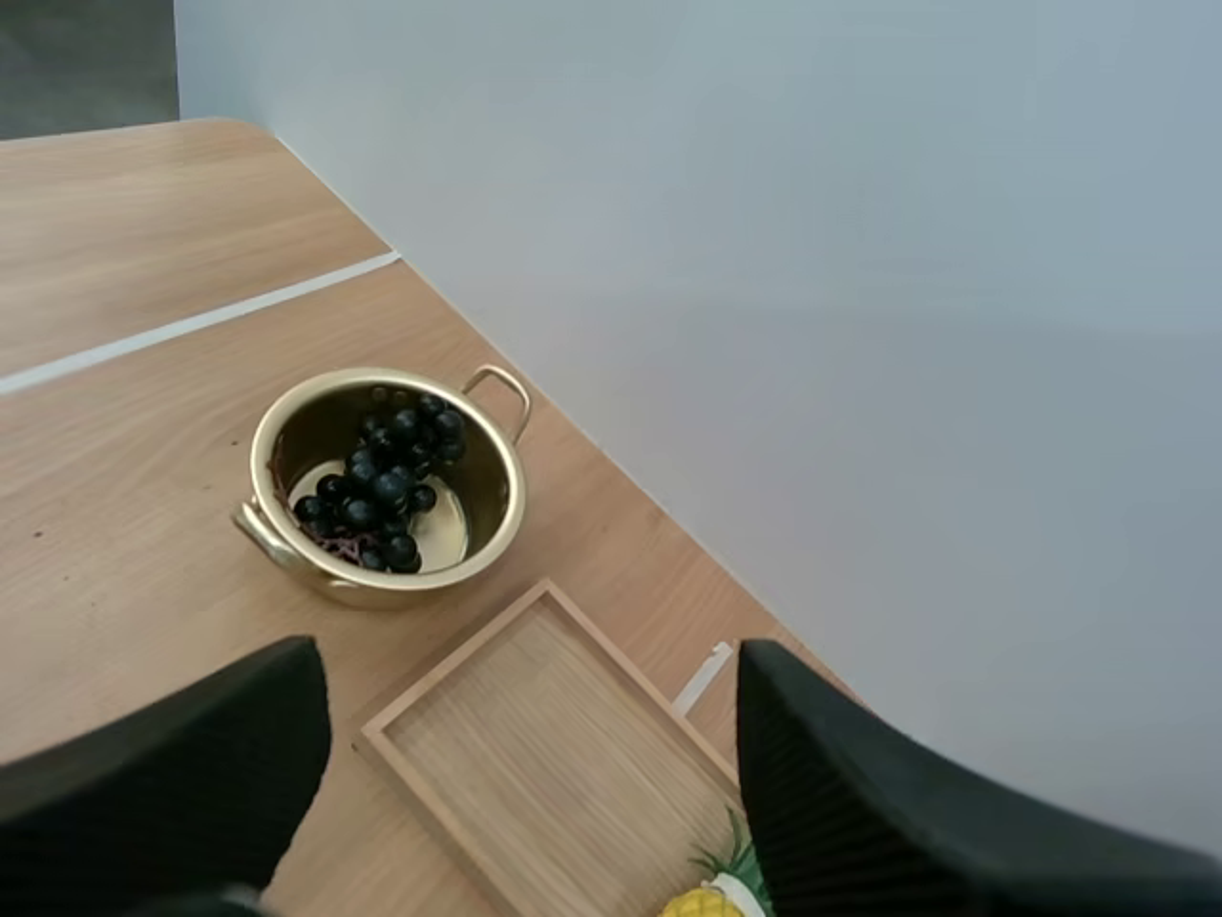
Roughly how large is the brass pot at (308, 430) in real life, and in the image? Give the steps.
Real size ≈ 16.2 cm
Opposite edges: (252, 486), (524, 486)
Size in pixels = 524 - 252 = 272 px
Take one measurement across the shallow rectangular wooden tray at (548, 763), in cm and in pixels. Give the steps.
Real size ≈ 16.1 cm
Opposite edges: (464, 864), (658, 694)
Size in pixels = sqrt((658 - 464)^2 + (864 - 694)^2) = 258 px
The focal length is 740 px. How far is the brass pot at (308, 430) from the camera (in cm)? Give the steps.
Depth = focal length * real size / size in pixels = 740 * 16.2 / 272 = 44.1 cm
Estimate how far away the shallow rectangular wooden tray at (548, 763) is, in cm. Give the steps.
Depth = focal length * real size / size in pixels = 740 * 16.1 / 258 = 46.2 cm
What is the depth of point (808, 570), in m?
0.571
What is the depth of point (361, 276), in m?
0.648
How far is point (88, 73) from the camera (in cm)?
173.1
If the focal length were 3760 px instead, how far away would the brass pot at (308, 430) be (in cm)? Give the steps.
Depth = focal length * real size / size in pixels = 3760 * 16.2 / 272 = 223.9 cm
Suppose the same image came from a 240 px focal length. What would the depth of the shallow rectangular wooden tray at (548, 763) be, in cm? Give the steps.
Depth = focal length * real size / size in pixels = 240 * 16.1 / 258 = 15.0 cm
